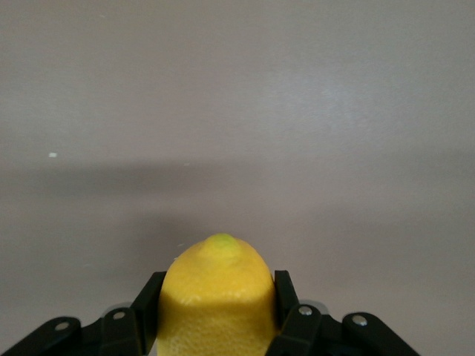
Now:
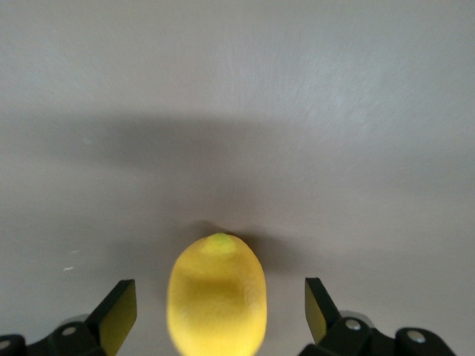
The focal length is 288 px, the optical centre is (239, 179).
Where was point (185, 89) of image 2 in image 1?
[252, 120]
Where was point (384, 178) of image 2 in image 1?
[390, 160]
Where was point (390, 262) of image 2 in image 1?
[405, 218]
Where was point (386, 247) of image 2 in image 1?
[400, 208]
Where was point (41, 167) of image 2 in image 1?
[154, 187]
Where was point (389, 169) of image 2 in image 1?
[392, 154]
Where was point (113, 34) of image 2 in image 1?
[201, 90]
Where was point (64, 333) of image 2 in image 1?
on the gripper
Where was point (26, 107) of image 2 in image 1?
[142, 147]
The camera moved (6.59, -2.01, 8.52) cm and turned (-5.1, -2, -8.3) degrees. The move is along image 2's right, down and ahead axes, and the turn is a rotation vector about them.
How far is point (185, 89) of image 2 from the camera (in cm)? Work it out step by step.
Match in image 1: (252, 120)
Lens distortion: small
Corrected for the turn = (252, 120) rotated by (5.1, 2, 8.3) degrees = (273, 96)
Parallax in x = 273 - 185 = 88 px
Pixels from centre = 273 - 239 = 34 px
Depth = (focal length * move right - pixels from centre * move ahead) / parallax = (288 * 6.59 - 34 * 8.52) / 88 = (1897.92 - 289.68) / 88 = 1608.24 / 88 = 18.3 cm
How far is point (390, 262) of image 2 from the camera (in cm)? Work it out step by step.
Match in image 1: (405, 218)
Lens distortion: small
Corrected for the turn = (405, 218) rotated by (5.1, 2, 8.3) degrees = (411, 217)
Parallax in y = 217 - 262 = -45 px
Pixels from centre = 217 - 179 = 38 px
Depth = (focal length * move down - pixels from centre * move ahead) / parallax = (288 * (-2.01) - 38 * 8.52) / (-45) = (-578.88 - 323.76) / (-45) = -902.64 / (-45) = 20.1 cm
